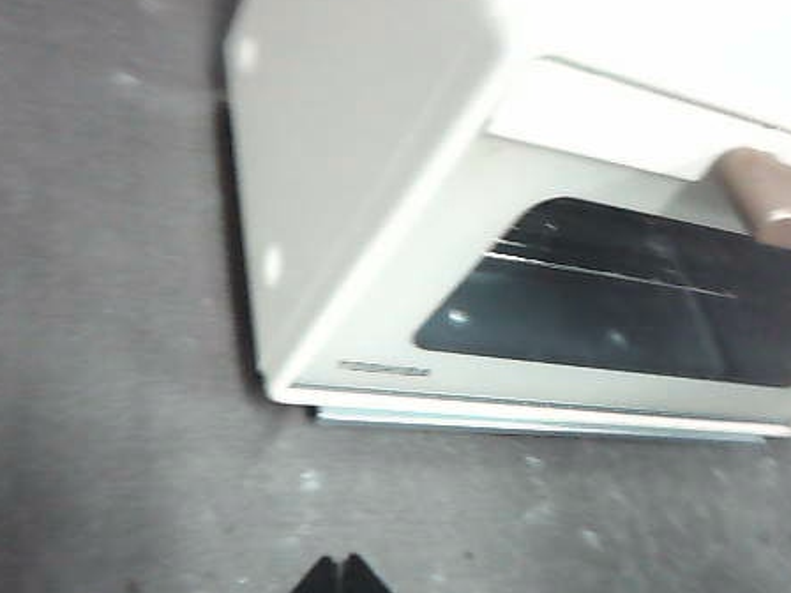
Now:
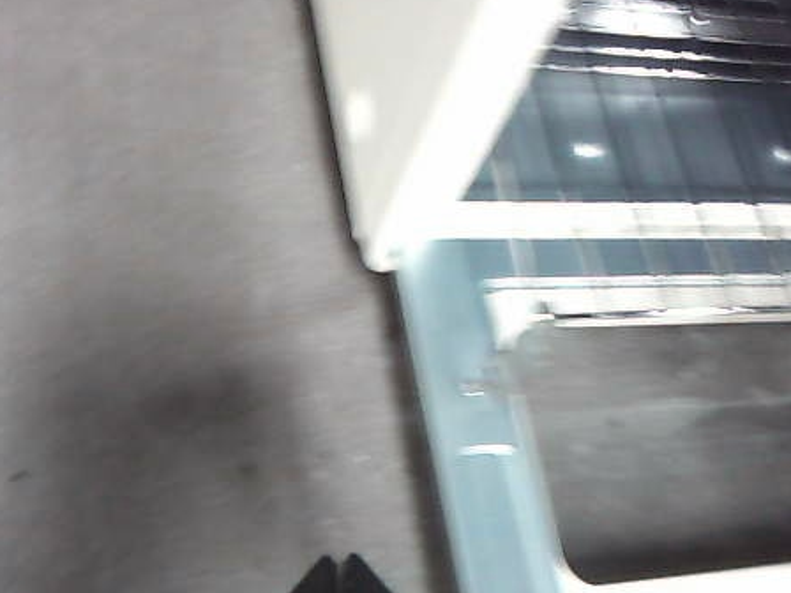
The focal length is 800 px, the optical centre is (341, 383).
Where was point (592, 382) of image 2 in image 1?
[454, 520]
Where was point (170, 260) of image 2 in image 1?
[77, 379]
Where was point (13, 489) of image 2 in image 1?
out of view
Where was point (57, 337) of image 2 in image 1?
out of view
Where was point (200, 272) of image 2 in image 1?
[104, 393]
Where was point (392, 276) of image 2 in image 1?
[289, 408]
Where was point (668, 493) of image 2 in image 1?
out of view
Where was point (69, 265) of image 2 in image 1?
out of view
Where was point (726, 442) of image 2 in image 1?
[565, 582]
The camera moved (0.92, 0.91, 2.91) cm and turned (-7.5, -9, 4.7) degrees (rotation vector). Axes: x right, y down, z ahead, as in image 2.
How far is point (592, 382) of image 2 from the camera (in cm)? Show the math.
Same point in image 1: (454, 520)
Lens distortion: small
Without the rotation = (454, 520) rotated by (7.5, 9, -4.7) degrees = (591, 402)
Parallax in y = 402 - 382 = 20 px
Pixels from centre = 402 - 383 = 19 px
Depth = (focal length * move down - pixels from centre * move ahead) / parallax = (800 * 0.91 - 19 * 2.91) / 20 = (728 - 55.29) / 20 = 672.71 / 20 = 33.6 cm
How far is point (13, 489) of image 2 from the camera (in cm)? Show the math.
Same point in image 1: out of view, so can't triangulate
Depth ~ 26.3 cm
